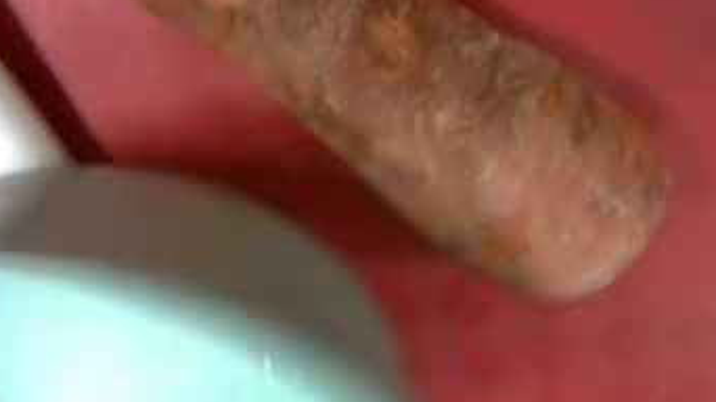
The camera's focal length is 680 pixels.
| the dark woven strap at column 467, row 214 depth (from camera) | not in frame |
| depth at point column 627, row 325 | 14.9 centimeters |
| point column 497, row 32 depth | 10.3 centimeters |
